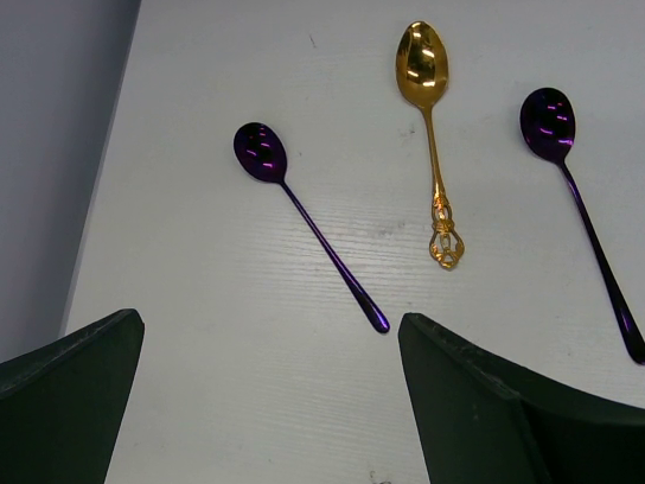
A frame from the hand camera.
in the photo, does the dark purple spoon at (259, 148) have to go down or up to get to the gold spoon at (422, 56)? up
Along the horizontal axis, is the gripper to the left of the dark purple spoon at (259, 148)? no
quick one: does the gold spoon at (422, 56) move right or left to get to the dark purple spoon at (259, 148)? left
